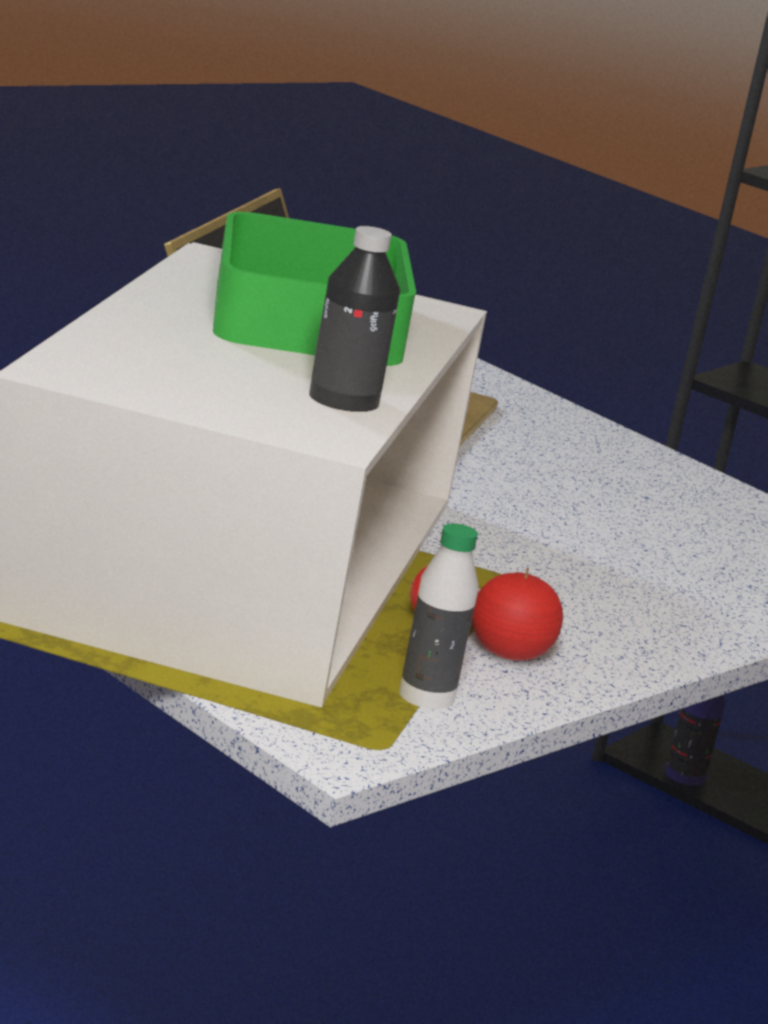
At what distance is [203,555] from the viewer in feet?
5.89

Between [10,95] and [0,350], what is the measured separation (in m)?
2.51

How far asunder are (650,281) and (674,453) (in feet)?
12.09

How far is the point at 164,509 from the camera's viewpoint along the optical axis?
1.79 metres

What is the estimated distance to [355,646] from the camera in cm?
191.8

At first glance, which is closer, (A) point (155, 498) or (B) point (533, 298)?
(A) point (155, 498)

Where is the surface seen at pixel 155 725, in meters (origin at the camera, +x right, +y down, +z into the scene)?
(-0.341, 0.318, 3.256)

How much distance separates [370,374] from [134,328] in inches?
9.74

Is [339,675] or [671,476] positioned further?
[671,476]

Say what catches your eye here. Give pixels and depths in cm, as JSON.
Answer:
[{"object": "bin", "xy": [290, 301], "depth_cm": 196.6}]

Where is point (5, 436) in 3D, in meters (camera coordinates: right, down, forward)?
(-0.312, -0.062, 1.802)

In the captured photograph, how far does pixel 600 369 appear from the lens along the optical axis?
5.33 meters

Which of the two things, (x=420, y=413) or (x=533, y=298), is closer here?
(x=420, y=413)

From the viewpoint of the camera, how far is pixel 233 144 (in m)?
6.88

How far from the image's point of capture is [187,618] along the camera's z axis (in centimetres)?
181.9

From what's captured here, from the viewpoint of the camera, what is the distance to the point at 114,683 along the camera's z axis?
3358mm

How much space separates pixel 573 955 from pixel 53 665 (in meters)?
0.98

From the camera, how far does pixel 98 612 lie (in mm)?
1836
